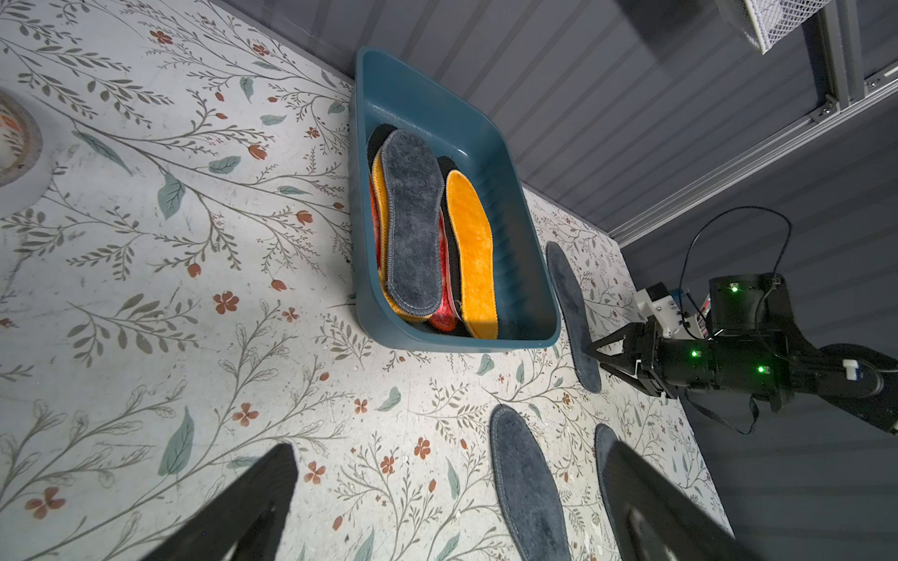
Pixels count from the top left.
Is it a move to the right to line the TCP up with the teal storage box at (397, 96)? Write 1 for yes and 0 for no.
0
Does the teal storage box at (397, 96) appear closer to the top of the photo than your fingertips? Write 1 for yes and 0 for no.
1
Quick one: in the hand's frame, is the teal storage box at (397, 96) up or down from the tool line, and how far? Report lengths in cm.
10.4 centimetres up
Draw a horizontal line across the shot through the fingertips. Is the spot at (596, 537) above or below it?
Below
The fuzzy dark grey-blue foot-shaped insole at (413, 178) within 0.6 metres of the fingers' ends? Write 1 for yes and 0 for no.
1
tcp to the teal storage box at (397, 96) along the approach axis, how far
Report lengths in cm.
Around 43.0 centimetres
